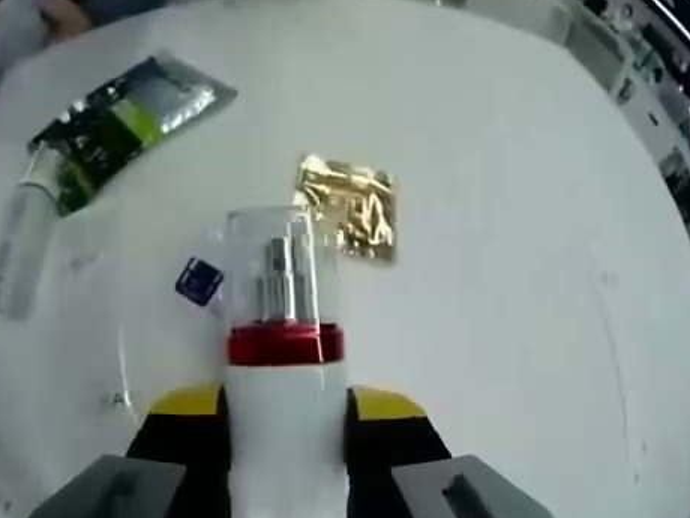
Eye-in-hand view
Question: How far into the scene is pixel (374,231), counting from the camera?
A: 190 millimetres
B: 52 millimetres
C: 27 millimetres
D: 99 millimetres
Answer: A: 190 millimetres

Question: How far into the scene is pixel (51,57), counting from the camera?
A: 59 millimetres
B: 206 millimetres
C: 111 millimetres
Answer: B: 206 millimetres

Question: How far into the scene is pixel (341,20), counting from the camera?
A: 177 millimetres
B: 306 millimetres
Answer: B: 306 millimetres

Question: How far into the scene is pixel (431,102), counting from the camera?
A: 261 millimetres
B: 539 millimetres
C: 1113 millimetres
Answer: A: 261 millimetres

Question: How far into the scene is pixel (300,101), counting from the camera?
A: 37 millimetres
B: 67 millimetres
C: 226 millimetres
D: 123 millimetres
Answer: C: 226 millimetres

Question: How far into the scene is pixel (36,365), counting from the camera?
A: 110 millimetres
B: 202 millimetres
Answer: A: 110 millimetres

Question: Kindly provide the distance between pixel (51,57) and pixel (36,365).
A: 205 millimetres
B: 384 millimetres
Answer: B: 384 millimetres

